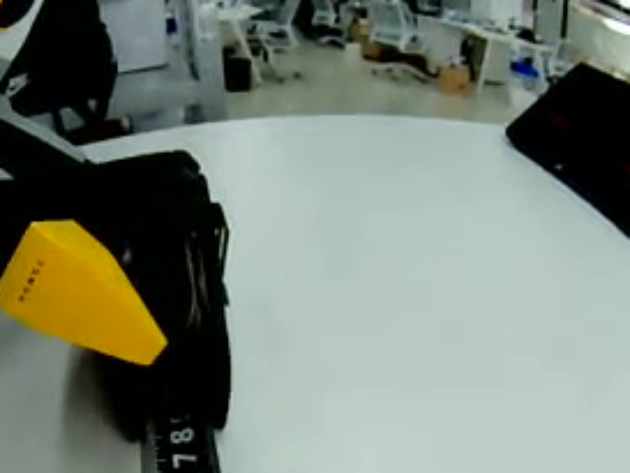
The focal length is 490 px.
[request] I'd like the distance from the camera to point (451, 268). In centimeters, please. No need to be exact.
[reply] 27 centimeters.
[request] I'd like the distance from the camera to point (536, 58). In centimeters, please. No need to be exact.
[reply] 418 centimeters.
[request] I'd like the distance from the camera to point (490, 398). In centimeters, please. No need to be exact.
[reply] 19 centimeters.
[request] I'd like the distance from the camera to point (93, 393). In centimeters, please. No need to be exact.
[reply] 18 centimeters.
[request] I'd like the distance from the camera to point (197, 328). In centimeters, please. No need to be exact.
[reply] 15 centimeters.
